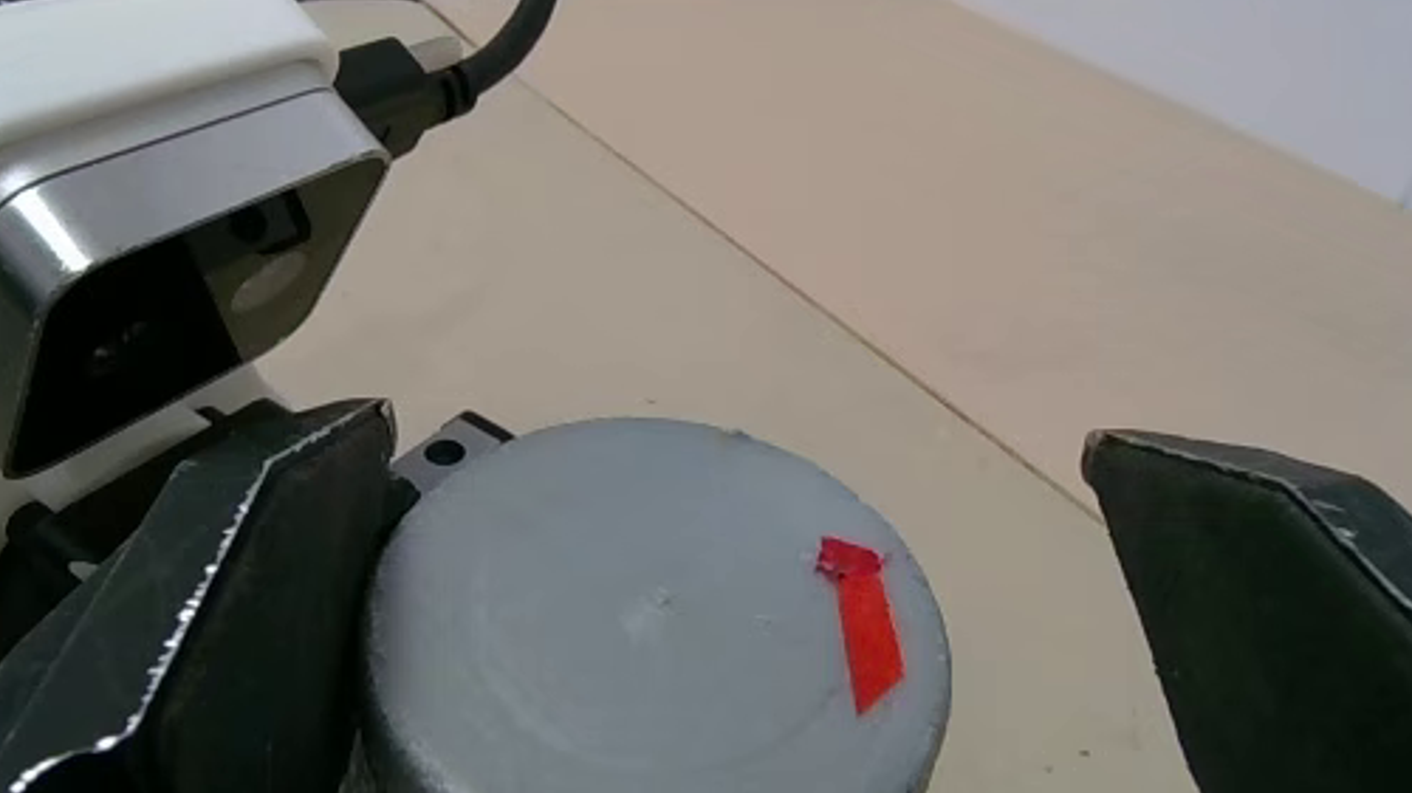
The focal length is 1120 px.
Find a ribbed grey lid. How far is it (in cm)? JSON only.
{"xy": [608, 698], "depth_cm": 7.8}
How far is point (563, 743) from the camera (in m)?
0.075
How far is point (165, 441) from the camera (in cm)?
14.7
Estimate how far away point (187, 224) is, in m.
0.103
